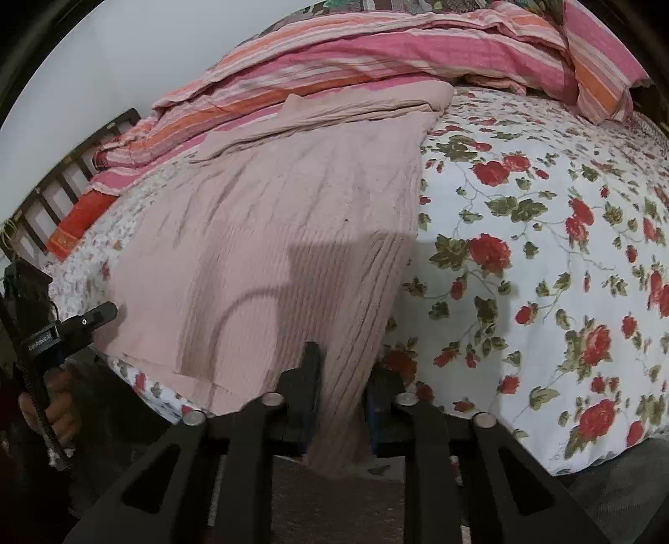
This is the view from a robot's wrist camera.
If you measured from the camera, how much farther would pixel column 158, row 369 be than pixel column 238, row 337?
Answer: 2.0 centimetres
Determine whether the pink garment @ column 292, row 234 or pixel column 267, row 407 is closer to the camera.
Answer: pixel column 267, row 407
Distance between the pink garment @ column 292, row 234 and pixel column 173, row 310 please
Answer: 9.7 centimetres
Not the pixel distance, the real one: how far is pixel column 460, row 116 from pixel column 158, row 369?
Answer: 35.9 centimetres
distance from pixel column 238, row 337 to pixel column 267, row 407?
Answer: 6.6 centimetres
Checking: how far is pixel column 173, row 310 from my camera right now?
Answer: 14.7 centimetres
Identify the one closer to the camera: pixel column 483, row 388 or pixel column 460, row 116.
Answer: pixel column 483, row 388
At what distance from the camera does pixel column 233, row 175 appear?
Answer: 19.8 centimetres
